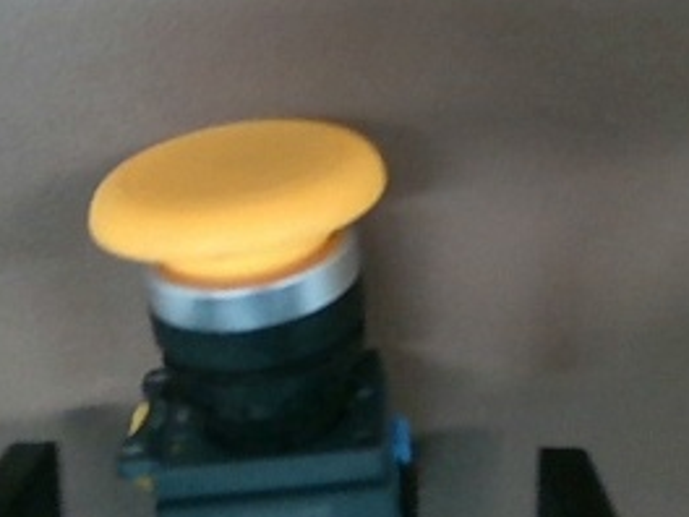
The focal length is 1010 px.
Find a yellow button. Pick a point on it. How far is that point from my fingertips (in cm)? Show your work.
Where the fingertips would meet: at (308, 489), depth ≈ 16.4 cm
Yellow button: at (244, 202), depth ≈ 13.3 cm
Forward = object depth − fingertip depth = 13.3 − 16.4 = -3.1 cm
Right of the fingertips ≈ -0.6 cm
Down from the fingertips ≈ -4.9 cm
Straight-line distance = √(forward² + right² + down²) = √((-3.1)² + (-0.6)² + (-4.9)²) = 5.8 cm
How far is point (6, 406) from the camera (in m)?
0.17
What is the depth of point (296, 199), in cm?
13.3
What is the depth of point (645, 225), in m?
0.16
